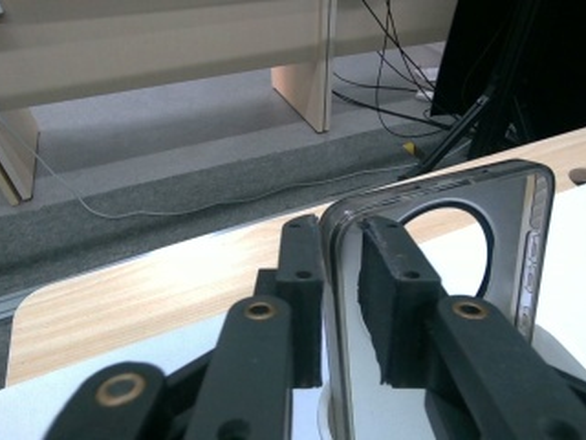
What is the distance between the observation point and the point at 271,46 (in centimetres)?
148.7

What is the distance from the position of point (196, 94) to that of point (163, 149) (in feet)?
1.783

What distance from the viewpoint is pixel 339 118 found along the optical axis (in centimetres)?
192.0

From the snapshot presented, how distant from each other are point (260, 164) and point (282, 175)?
122 millimetres

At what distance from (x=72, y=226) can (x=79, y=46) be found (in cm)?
58.5

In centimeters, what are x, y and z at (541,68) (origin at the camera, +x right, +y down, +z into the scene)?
(80.9, -49.3, 125.8)

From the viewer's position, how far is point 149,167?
64.49 inches

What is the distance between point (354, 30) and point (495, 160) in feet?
4.224

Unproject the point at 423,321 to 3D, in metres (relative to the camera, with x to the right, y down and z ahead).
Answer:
(0.025, 0.020, 0.075)

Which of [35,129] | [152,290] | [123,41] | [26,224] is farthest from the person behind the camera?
[35,129]

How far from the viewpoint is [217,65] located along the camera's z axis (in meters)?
1.458

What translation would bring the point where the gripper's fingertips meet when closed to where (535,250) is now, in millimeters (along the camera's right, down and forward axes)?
(63, 2, 10)

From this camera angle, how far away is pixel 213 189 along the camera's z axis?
1523mm

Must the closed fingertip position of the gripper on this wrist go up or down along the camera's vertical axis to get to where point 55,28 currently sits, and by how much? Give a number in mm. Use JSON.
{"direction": "up", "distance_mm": 578}

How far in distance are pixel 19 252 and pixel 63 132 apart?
2.554 feet

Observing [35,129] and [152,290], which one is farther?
[35,129]

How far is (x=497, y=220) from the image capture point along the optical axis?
4.81 inches

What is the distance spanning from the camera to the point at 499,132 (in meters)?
1.426

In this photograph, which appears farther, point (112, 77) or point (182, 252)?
point (112, 77)

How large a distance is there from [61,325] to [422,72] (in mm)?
2146

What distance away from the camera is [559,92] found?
1226 mm

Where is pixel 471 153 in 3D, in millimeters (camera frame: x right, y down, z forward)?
(700, -262, 1529)

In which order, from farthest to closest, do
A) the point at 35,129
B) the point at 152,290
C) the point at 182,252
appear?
1. the point at 35,129
2. the point at 182,252
3. the point at 152,290

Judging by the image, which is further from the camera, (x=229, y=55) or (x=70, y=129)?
(x=70, y=129)

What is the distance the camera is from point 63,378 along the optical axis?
24.4 centimetres

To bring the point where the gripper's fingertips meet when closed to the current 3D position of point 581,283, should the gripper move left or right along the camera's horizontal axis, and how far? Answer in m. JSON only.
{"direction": "right", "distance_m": 0.200}

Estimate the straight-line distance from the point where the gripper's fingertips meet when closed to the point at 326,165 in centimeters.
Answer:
153.3
